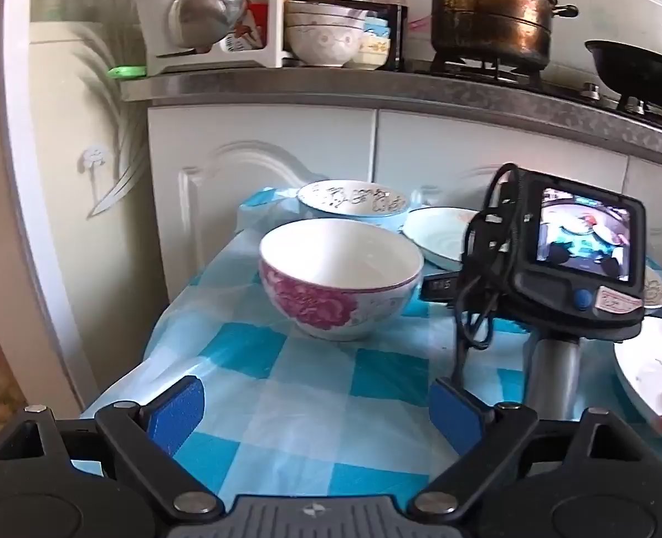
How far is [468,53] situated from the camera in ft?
2.108

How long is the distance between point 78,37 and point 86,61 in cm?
5.0

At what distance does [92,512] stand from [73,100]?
2.393 ft

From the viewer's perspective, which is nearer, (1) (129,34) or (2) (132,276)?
(1) (129,34)

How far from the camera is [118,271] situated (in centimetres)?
75.9

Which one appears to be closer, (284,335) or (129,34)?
(284,335)

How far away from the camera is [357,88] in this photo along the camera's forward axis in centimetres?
56.4

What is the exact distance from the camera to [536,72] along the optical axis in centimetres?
64.2

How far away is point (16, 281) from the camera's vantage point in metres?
0.590

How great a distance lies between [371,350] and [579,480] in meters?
0.268

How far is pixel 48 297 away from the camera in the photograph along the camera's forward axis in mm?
590

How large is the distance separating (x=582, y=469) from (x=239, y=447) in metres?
0.219

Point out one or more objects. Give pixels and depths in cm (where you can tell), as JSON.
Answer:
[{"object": "black pan", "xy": [656, 74]}, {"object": "pink-flowered white bowl", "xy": [340, 279]}, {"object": "steamer pot", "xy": [493, 10], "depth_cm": 56.4}]

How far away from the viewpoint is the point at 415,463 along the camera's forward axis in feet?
0.752

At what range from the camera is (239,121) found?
685 millimetres

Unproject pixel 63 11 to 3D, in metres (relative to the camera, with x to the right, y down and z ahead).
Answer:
(-0.441, -0.438, 0.480)

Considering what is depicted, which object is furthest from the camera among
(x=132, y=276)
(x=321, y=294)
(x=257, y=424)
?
(x=132, y=276)

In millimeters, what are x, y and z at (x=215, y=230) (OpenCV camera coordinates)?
(-237, -81, 824)
